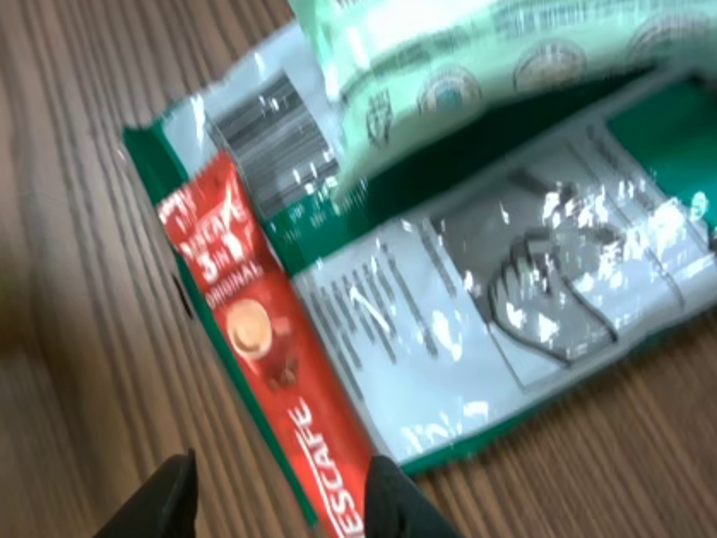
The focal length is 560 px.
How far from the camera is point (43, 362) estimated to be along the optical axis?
0.21 meters

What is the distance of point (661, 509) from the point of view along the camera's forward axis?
144 millimetres

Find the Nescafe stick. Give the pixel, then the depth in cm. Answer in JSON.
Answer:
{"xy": [264, 343], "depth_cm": 15.4}

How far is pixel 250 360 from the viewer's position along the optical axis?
0.15m

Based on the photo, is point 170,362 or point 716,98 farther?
point 170,362

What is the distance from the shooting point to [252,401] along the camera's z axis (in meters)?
0.16

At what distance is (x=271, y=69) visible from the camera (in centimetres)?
16.6

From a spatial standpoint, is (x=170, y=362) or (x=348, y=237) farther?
(x=170, y=362)

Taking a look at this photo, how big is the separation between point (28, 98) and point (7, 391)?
0.417ft

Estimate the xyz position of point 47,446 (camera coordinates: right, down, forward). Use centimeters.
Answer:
(-12.6, 7.2, 20.8)

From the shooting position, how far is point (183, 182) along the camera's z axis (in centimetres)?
17.7

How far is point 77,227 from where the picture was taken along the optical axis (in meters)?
0.21

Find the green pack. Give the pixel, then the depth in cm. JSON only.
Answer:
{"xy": [517, 305], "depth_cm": 14.1}

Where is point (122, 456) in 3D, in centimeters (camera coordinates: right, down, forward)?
(-8.8, 7.0, 19.6)

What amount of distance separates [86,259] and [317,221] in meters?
0.11

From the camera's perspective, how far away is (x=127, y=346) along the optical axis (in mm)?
198

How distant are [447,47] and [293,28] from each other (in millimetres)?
66

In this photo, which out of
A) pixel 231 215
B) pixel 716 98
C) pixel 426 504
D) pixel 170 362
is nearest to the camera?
pixel 426 504
